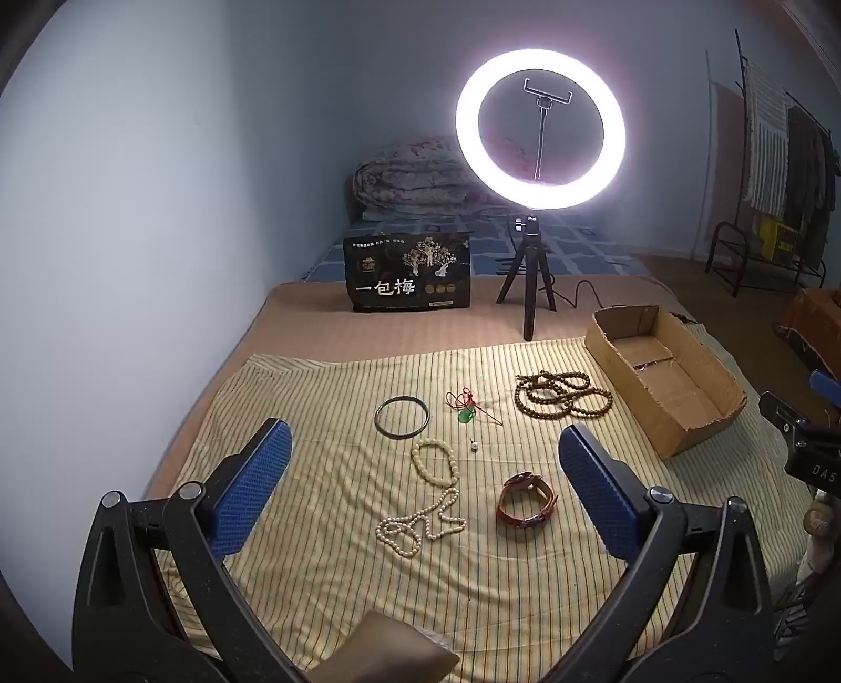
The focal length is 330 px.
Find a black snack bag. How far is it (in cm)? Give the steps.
Position in the image: (410, 273)
Opposite edges: (344, 274), (470, 269)
Size in the image = sqrt((470 - 344)**2 + (274 - 269)**2) = 126 px
True size ~ 23.4 cm
Distance from the camera = focal length * true size / size in the image = 330 * 23.4 / 126 = 61.3 cm
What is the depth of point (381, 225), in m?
1.194
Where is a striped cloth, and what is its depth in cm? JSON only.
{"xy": [326, 568], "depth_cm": 24.3}
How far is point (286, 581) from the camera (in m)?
0.226
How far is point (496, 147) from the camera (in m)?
0.428
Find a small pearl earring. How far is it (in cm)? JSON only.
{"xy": [474, 447], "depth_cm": 35.6}
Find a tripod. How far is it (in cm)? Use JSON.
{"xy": [531, 295], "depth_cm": 52.2}
